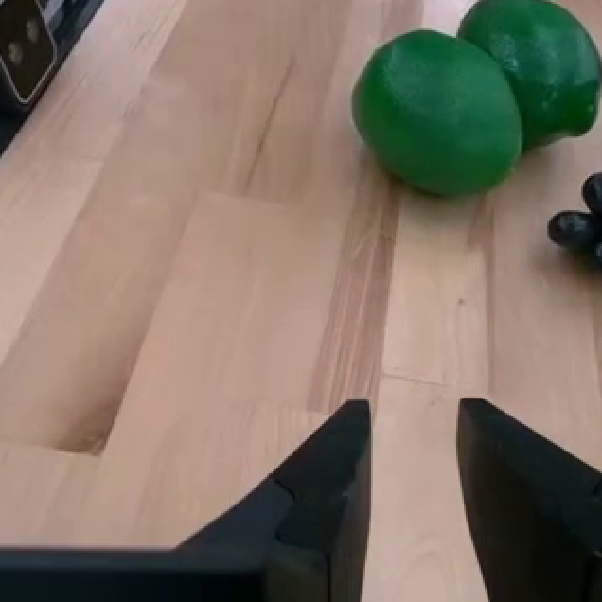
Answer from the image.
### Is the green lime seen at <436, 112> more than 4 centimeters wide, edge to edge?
yep

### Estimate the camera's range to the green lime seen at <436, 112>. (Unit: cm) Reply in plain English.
Relative to the camera, the green lime seen at <436, 112> sits at a depth of 26.0 centimeters.

